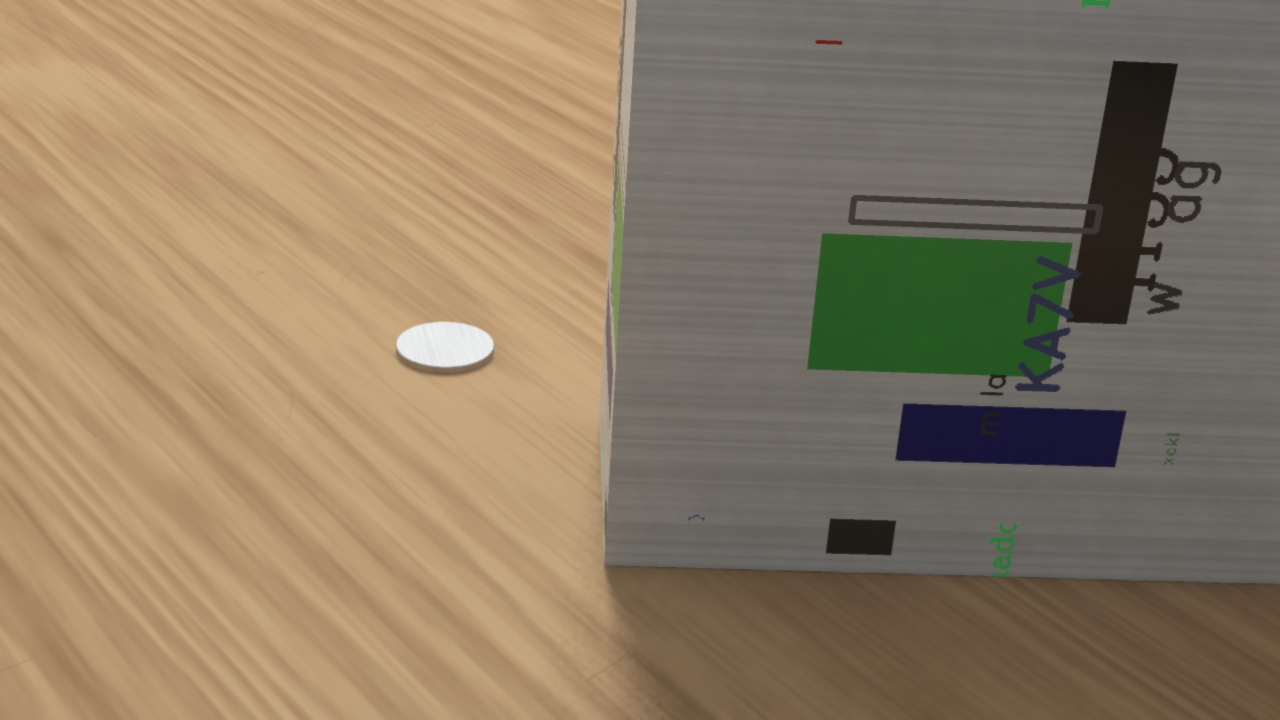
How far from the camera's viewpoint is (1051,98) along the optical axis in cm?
33.6

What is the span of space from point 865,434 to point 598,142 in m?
0.241

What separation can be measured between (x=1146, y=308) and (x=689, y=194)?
90 mm

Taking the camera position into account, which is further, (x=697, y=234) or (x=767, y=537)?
(x=767, y=537)

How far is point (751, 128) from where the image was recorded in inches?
13.27

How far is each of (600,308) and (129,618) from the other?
6.53 inches

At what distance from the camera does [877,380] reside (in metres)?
0.362

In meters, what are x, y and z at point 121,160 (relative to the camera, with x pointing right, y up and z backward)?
(-0.151, 0.058, -0.552)

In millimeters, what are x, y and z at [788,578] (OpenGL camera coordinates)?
(30, -44, -380)

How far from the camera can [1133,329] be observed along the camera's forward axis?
35.9cm

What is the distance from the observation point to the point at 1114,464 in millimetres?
373

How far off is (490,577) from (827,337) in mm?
82

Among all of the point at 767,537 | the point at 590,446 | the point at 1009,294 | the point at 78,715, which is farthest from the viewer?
the point at 590,446

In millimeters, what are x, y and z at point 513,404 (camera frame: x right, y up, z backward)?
(-29, -10, -437)

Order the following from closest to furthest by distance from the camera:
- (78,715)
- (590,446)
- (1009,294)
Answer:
(78,715) < (1009,294) < (590,446)

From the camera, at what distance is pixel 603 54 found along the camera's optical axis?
66.1cm

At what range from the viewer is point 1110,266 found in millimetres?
352

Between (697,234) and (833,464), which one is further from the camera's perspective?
(833,464)

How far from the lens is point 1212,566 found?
0.385 m

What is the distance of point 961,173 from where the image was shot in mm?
342

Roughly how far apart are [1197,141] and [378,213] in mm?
256

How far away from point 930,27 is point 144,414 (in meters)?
0.199
